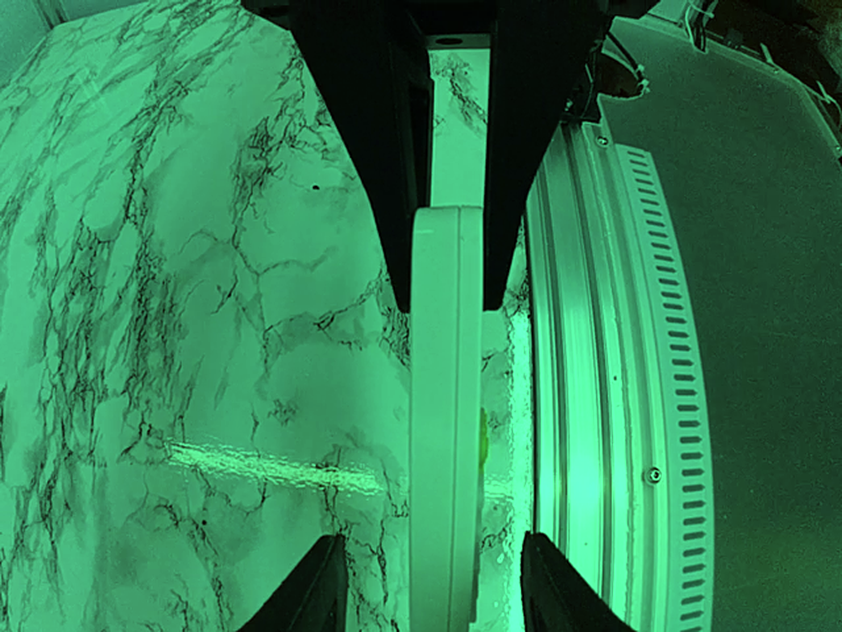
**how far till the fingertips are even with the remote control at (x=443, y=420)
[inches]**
0.4 inches

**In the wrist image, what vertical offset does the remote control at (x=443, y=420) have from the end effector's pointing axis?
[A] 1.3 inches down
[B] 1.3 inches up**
B

